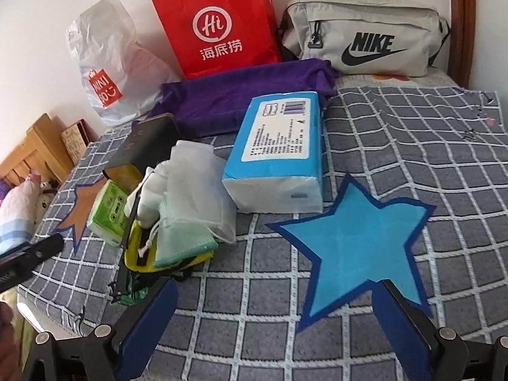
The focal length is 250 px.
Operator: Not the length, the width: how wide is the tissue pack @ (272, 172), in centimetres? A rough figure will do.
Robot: 9cm
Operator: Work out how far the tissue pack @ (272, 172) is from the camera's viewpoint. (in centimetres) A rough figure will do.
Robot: 21cm
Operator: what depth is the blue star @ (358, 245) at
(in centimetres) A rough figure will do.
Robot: 21cm
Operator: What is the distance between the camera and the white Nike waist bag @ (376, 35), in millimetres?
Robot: 358mm
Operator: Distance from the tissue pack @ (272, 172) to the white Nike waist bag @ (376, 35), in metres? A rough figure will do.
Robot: 0.40m
